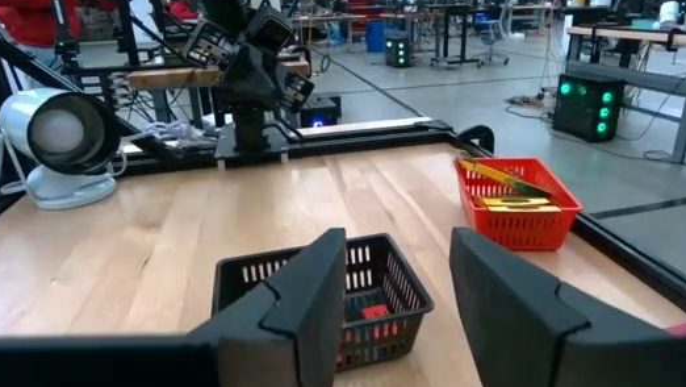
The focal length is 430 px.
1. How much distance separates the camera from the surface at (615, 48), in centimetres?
About 340.6cm.
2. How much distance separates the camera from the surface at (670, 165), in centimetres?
About 285.0cm.
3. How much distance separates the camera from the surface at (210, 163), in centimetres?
About 74.4cm.
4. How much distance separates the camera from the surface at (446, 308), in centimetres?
About 37.9cm.
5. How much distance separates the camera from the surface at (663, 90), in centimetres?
About 279.7cm.
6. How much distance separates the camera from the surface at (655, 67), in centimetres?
About 337.6cm.
